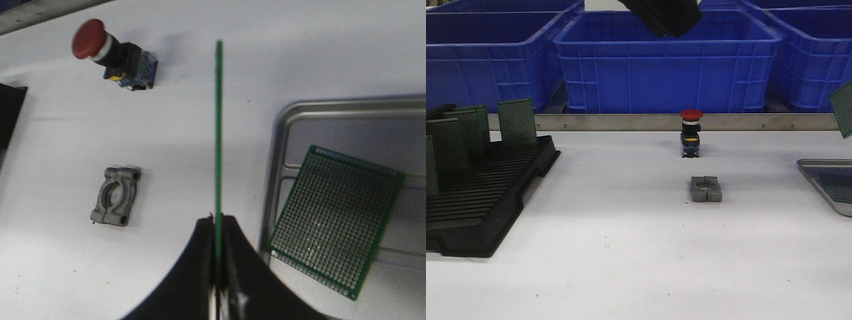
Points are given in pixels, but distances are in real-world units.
Query: What distance is there between point (228, 65) and point (117, 199)? A rough figure will do.
Result: 16 cm.
Query: how far is it point (29, 228) to point (214, 31)
A rough figure will do.
Result: 30 cm.
Query: camera to point (214, 31) distance pls
A rough figure will do.
Result: 31 cm.
Query: Find the real distance, not the image one, between point (393, 177) and point (50, 200). A rough figure will do.
Result: 34 cm.
